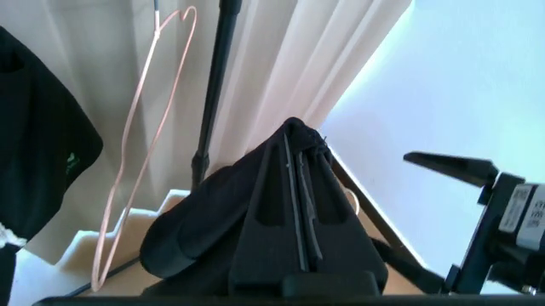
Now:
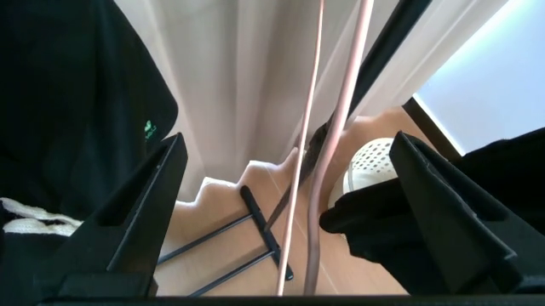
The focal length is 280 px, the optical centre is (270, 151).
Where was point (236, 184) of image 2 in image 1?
[156, 213]
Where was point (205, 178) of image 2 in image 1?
[125, 209]
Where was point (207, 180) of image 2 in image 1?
[128, 210]
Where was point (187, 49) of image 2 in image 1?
[101, 94]
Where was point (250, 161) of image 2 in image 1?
[171, 190]
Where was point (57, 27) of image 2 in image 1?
out of view
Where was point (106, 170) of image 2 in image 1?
[20, 186]
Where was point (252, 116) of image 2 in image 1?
[167, 148]
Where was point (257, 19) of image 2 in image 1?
[159, 74]
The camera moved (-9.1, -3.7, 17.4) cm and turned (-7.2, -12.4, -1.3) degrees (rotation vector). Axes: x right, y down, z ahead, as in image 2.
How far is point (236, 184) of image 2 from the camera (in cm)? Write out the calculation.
Match in image 1: (156, 213)
Lens distortion: small
Without the rotation = (156, 213) rotated by (7.2, 12.4, 1.3) degrees = (222, 172)
Parallax in x = 222 − 236 = -14 px
Pixels from centre = 222 − 270 = -48 px
Depth = (focal length × move right − pixels from centre × move ahead) ÷ parallax = (280 × (-9.1) − (-48) × 17.4) ÷ (-14) = (-2548 − (-835.2)) ÷ (-14) = -1712.8 ÷ (-14) = 122.3 cm
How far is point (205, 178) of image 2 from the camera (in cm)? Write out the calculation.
Match in image 1: (125, 209)
Lens distortion: small
Without the rotation = (125, 209) rotated by (7.2, 12.4, 1.3) degrees = (196, 167)
Parallax in y = 167 − 178 = -11 px
Pixels from centre = 167 − 151 = 16 px
Depth = (focal length × move down − pixels from centre × move ahead) ÷ parallax = (280 × (-3.7) − 16 × 17.4) ÷ (-11) = (-1036 − 278.4) ÷ (-11) = -1314.4 ÷ (-11) = 119.5 cm
